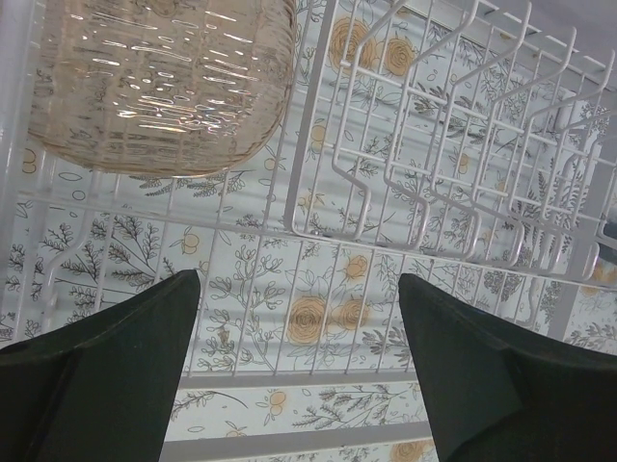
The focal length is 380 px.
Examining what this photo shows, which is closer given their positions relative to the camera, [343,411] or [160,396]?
[160,396]

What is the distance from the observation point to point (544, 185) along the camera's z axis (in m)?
0.37

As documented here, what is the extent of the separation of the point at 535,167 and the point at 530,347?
344mm

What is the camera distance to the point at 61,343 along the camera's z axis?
0.252 feet

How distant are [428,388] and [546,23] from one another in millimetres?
320

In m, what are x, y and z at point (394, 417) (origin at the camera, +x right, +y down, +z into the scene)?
(0.086, 0.167, 0.343)

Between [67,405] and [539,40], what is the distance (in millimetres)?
401

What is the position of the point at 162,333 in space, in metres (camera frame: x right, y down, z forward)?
(-0.042, 0.030, 0.113)

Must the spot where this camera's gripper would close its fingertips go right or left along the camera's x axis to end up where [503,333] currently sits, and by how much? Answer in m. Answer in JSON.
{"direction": "right", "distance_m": 0.048}

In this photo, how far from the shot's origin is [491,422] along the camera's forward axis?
78mm

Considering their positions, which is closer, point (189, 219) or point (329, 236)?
point (189, 219)

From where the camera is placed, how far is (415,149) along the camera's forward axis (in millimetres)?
303

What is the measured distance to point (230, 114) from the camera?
22.9cm

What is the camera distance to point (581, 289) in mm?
426

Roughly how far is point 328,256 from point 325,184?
0.06 metres

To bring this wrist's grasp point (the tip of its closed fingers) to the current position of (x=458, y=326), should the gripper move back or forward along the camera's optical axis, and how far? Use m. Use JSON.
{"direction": "back", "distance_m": 0.055}

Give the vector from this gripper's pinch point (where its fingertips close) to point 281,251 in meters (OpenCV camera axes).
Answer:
(-0.012, -0.006, 0.123)

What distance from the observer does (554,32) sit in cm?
30.2

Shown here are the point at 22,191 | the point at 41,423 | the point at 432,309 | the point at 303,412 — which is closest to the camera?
the point at 41,423

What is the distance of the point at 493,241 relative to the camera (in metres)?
0.35

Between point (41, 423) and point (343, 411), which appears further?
point (343, 411)

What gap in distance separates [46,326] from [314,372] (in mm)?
188

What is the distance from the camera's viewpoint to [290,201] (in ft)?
0.87

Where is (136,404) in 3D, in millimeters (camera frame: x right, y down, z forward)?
(-42, 43, 95)

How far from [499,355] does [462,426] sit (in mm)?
29

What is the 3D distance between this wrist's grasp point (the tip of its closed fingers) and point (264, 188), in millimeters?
122

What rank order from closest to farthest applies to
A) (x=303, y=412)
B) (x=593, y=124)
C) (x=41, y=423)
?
(x=41, y=423)
(x=303, y=412)
(x=593, y=124)
